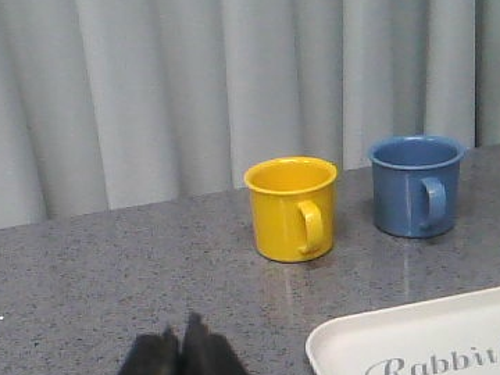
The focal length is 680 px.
(1) As the camera sees it, on which side, left or right, is the yellow mug at x=279, y=231 free to be touched without a sideways swipe also catching the blue mug at x=414, y=167?
Solution: left
(2) From which side of the photo should a sideways-moving cover start so that the blue mug at x=414, y=167 stays visible longer than the yellow mug at x=279, y=231, left or right?
Solution: left
